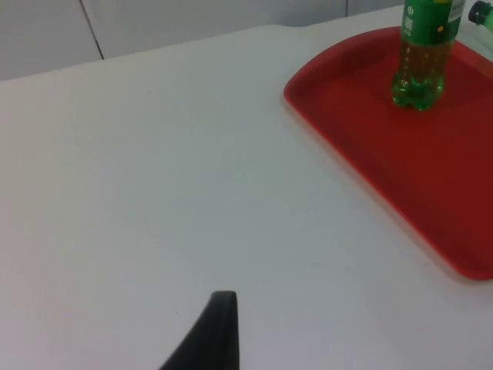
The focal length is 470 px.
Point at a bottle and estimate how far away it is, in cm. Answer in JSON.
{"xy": [430, 21], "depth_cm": 49.4}
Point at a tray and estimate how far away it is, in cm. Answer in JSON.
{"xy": [427, 159], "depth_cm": 53.4}
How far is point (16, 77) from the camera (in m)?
0.719
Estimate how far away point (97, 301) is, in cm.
45.4
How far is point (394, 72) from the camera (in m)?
0.646
